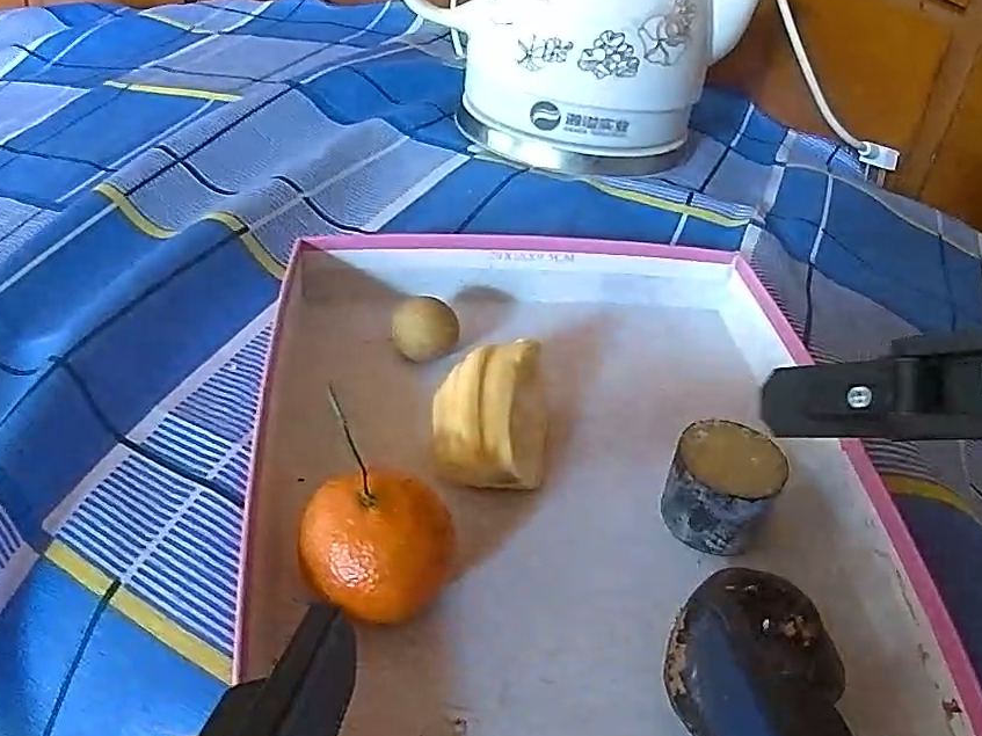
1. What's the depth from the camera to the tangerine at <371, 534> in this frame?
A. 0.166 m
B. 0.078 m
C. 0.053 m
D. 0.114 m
A.
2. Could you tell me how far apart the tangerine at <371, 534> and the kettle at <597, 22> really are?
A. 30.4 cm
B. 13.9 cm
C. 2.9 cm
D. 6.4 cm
A.
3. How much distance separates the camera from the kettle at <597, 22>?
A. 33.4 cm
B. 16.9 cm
A.
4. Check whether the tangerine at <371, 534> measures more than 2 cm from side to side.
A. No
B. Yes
B.
